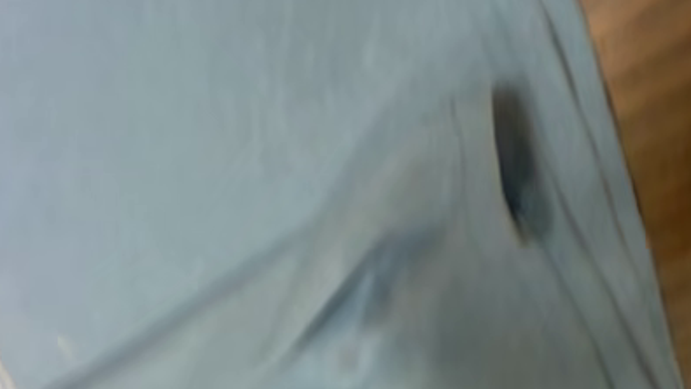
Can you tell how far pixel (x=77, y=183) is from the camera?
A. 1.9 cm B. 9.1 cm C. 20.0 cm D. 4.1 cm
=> C.
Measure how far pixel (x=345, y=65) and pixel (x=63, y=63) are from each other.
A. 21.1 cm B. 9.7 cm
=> B.
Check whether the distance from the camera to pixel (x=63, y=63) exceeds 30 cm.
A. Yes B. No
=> B.
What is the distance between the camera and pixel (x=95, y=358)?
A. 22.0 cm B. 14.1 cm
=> A.
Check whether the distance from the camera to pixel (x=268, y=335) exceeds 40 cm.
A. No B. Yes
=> A.
